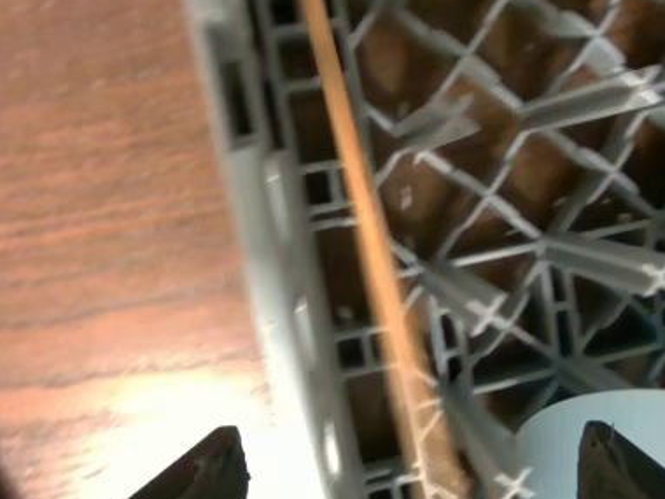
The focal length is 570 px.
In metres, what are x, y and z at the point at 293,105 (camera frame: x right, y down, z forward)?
(-0.014, -0.055, 0.224)

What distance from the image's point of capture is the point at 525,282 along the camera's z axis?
226 mm

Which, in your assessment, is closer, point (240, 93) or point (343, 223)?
point (240, 93)

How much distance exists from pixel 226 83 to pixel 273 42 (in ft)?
0.28

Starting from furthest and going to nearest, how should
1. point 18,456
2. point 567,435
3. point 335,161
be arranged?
point 18,456, point 335,161, point 567,435

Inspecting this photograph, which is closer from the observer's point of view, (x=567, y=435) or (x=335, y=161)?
(x=567, y=435)

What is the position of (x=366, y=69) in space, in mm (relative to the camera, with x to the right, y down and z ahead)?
(14, -70, 224)

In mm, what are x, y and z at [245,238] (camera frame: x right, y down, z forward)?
(-20, -2, 139)

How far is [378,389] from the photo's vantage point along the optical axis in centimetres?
23.6

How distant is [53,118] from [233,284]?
9.2 cm

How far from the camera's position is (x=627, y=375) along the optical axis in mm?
238

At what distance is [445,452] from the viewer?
0.774ft

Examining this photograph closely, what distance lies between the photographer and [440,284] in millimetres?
188

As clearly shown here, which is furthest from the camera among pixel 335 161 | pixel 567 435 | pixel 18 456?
pixel 18 456

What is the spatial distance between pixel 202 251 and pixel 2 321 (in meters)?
0.08

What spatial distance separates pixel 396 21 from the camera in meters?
0.22

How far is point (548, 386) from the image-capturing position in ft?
0.77

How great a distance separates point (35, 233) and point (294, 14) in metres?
0.13

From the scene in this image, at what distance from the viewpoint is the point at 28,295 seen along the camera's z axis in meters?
0.24

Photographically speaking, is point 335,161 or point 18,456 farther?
point 18,456

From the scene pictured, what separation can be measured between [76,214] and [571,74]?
0.672 ft

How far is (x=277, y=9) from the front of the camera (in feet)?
0.71
